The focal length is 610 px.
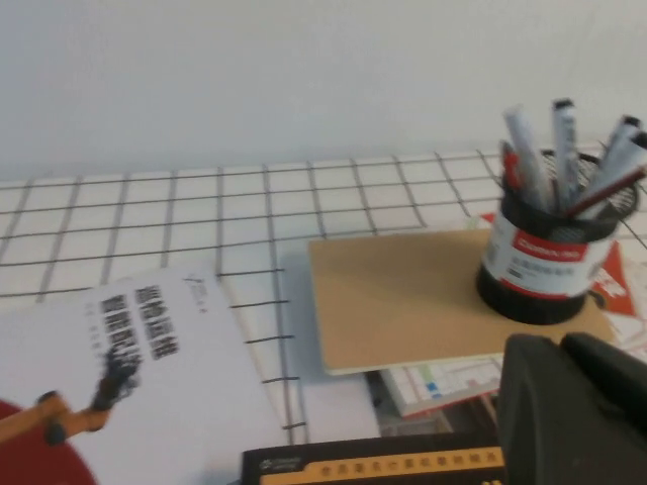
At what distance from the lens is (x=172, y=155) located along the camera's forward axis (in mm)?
692

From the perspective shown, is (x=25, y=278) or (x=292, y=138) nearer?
(x=25, y=278)

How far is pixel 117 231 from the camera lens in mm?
617

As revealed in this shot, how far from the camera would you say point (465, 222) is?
61.2cm

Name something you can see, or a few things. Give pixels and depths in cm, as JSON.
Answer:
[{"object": "pen holder", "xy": [546, 267], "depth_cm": 43.5}]

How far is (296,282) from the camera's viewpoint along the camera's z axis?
55.1 centimetres

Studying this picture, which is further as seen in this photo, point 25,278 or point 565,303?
point 25,278

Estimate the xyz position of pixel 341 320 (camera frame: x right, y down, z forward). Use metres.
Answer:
(0.012, 0.056, 0.476)

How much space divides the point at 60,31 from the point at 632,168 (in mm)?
513

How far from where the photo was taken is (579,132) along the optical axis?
0.73 m

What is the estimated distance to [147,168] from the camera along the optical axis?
0.70 meters

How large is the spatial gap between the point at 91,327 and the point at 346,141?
1.144ft

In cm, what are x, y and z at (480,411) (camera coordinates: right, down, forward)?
(10.9, 11.5, 43.5)

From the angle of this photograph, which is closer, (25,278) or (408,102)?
(25,278)

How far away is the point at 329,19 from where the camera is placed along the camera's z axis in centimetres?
60.8

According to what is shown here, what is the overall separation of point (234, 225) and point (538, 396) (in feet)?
1.80

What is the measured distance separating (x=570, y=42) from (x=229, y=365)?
484 mm

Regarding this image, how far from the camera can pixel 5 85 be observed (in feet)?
2.03
